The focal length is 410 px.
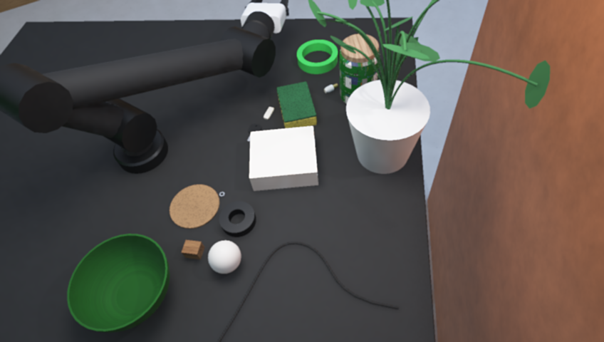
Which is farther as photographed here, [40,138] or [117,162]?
[40,138]

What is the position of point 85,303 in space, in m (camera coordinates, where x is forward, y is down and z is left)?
(0.691, 0.221, 0.361)

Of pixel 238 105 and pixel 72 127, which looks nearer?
pixel 72 127

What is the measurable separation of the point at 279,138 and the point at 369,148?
19.3 centimetres

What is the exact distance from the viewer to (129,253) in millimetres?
746

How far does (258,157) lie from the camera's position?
0.823 m

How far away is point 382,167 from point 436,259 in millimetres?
935

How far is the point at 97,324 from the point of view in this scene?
2.188 feet

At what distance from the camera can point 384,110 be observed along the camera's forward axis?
29.50 inches

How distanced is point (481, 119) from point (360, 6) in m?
1.930

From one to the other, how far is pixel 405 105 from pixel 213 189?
1.345 ft

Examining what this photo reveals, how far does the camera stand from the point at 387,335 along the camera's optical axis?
654 mm

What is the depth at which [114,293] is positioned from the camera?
0.730m

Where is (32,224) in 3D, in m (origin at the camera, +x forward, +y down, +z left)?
(0.836, 0.107, 0.544)

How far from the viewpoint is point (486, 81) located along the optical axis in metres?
1.053

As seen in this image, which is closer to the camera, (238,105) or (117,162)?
(117,162)

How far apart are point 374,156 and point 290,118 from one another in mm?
218

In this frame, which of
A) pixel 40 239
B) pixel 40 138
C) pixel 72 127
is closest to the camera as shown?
pixel 72 127

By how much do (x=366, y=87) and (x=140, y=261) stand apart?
0.526 metres

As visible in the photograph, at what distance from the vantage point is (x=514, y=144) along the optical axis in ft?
2.769

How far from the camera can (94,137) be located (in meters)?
0.959

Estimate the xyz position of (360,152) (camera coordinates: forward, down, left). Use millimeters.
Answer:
(806, -35, -113)

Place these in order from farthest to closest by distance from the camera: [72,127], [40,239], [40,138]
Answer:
[40,138] → [40,239] → [72,127]
